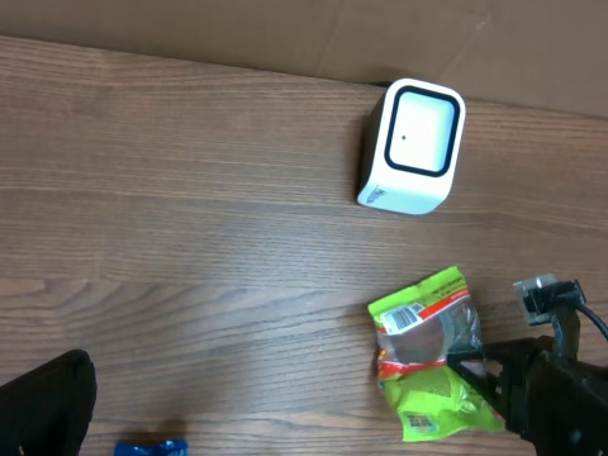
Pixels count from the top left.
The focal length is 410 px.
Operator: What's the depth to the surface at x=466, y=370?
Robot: ~38.8 centimeters
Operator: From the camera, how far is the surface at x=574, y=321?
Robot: ~34.9 centimeters
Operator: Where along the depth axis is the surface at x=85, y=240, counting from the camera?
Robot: ~39.8 centimeters
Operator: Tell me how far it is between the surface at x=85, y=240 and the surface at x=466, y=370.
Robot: ~38.7 centimeters
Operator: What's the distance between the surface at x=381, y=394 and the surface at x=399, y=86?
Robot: ~31.0 centimeters
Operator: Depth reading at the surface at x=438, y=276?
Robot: ~45.6 centimeters
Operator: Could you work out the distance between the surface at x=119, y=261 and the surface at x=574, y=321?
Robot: ~41.7 centimeters
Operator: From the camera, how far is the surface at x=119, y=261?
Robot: ~40.0 centimeters
